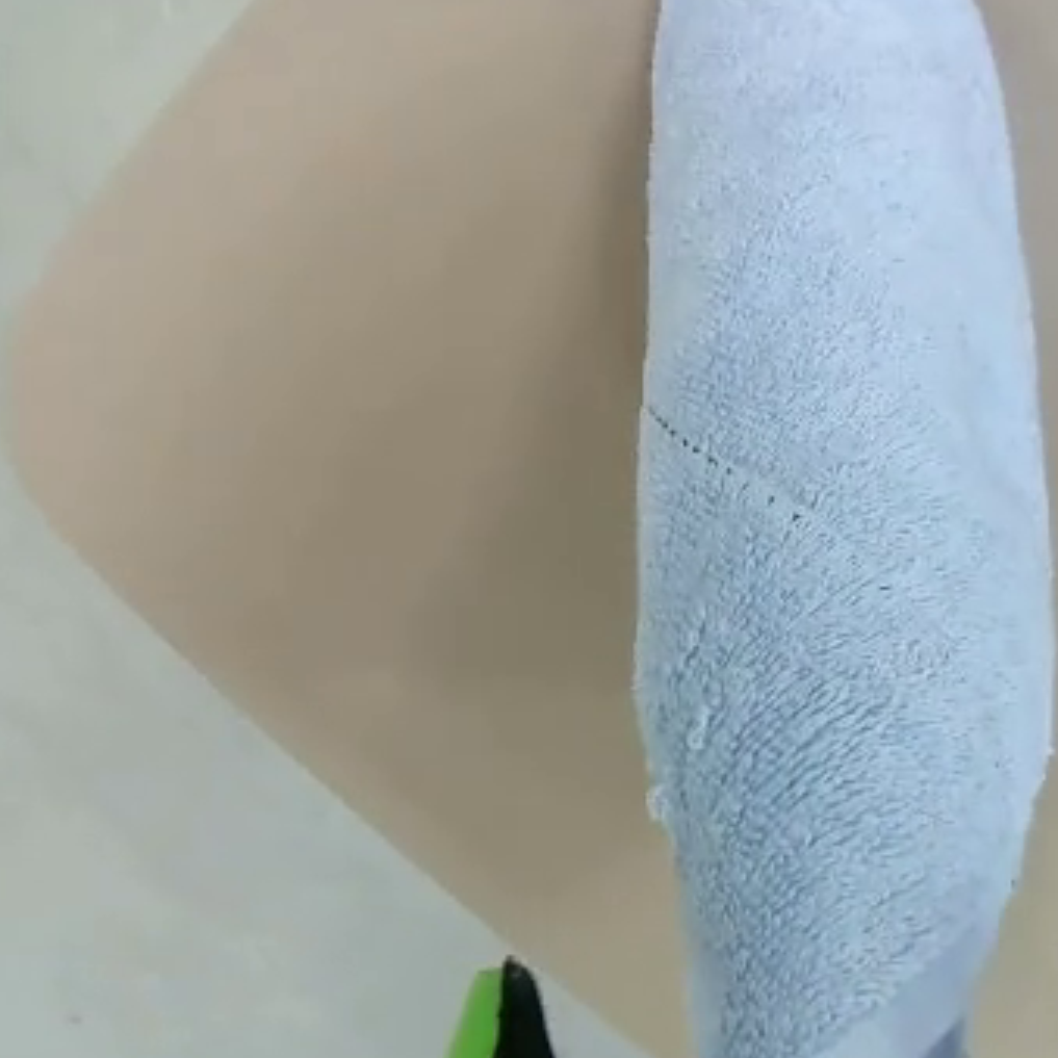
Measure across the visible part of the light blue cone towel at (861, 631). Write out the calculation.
Physical size ≈ 5.7 cm
Edge pixels: (638, 631), (1053, 631)
Apparent size = 1053 − 638 = 415 px
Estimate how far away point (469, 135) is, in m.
0.241
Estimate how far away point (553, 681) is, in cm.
29.4
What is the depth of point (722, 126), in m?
0.177
